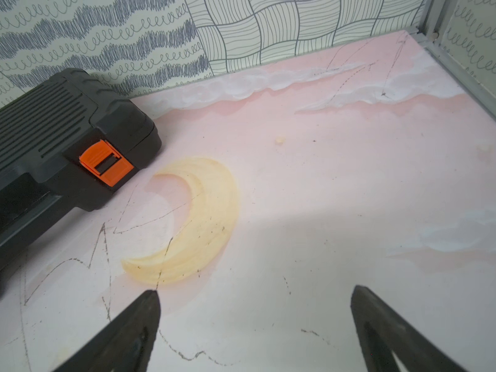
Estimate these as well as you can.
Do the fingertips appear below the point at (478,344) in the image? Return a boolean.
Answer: false
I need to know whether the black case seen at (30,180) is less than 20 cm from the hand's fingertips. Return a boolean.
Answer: false
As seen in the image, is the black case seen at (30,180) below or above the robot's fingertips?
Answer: above
